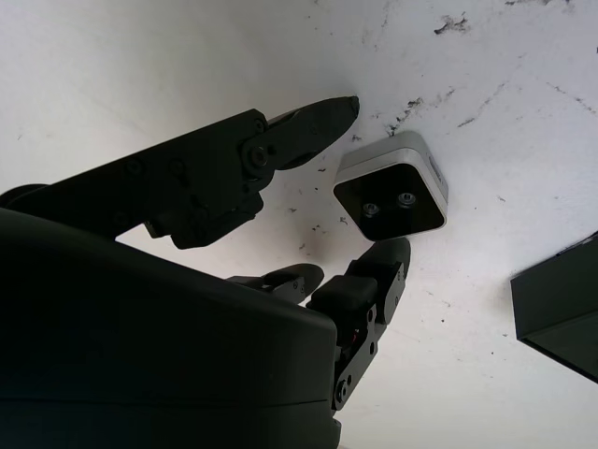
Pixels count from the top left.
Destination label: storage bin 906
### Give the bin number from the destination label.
Bin 906

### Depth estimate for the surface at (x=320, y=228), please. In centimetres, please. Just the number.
23.1

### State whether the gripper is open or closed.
It is open.

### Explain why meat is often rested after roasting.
Resting lets the juices settle back through the meat so fewer run out when it is cut.

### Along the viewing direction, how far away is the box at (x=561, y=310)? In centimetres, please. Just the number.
16.4

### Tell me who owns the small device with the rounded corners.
I can't tell who owns it from a photo.

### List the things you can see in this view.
A black robotic gripper, a small silver device with a dark face, and part of a dark box-like object sit over a scuffed white surface.

